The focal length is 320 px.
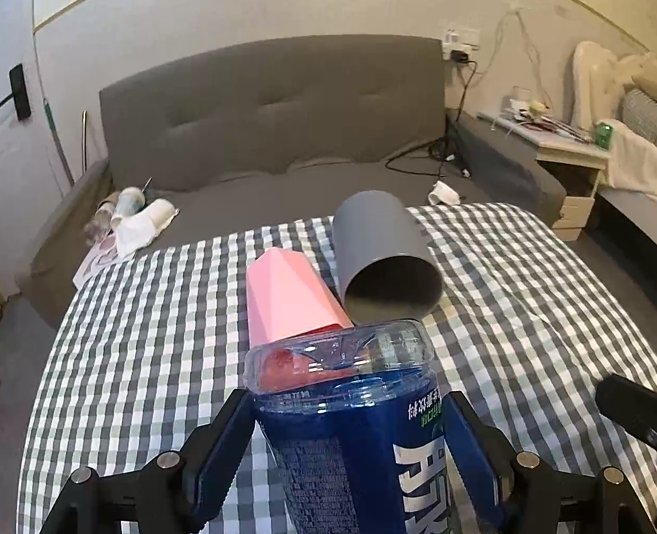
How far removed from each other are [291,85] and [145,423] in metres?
0.976

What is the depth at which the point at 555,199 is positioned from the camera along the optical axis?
641 millimetres

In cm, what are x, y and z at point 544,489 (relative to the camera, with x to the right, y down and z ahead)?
(5.2, 5.1, 5.1)

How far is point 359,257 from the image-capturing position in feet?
0.678

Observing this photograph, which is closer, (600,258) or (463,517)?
(463,517)

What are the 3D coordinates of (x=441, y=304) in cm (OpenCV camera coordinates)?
(8.9, 2.8, 24.3)

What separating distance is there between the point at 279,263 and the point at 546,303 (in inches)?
9.17

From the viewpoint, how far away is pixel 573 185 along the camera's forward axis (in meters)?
1.062

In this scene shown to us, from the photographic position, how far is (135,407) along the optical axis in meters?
0.191

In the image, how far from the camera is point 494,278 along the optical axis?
0.263 meters

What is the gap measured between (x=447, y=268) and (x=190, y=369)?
237 mm

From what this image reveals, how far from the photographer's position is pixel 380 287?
0.259 meters

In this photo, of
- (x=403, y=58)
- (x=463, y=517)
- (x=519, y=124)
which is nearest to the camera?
(x=463, y=517)

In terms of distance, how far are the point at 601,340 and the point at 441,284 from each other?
170 millimetres

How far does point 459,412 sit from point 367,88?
41.05 inches

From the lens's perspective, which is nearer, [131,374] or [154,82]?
[131,374]

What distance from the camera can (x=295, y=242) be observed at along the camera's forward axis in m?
0.323

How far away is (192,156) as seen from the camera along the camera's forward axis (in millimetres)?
939

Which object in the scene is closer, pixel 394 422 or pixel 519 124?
pixel 394 422

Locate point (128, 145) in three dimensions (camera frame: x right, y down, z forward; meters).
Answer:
(-0.663, -0.426, 0.878)

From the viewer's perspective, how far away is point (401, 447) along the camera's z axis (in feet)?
0.262

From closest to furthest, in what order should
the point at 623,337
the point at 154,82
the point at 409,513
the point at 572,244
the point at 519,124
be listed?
the point at 409,513 → the point at 623,337 → the point at 154,82 → the point at 519,124 → the point at 572,244

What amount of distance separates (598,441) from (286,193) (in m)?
0.867
